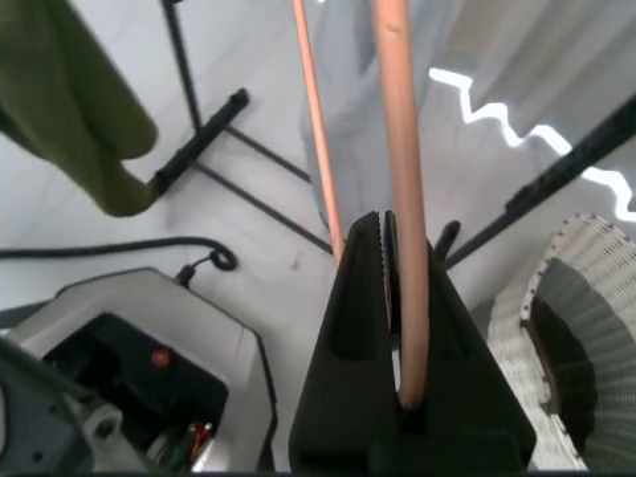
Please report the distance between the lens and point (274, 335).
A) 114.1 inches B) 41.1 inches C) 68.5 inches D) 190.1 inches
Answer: B
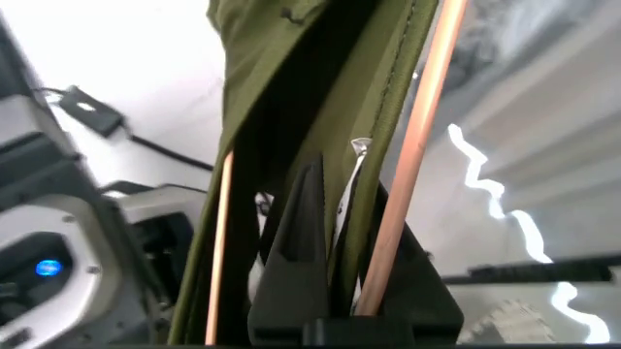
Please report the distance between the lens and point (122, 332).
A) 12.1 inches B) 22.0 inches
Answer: A
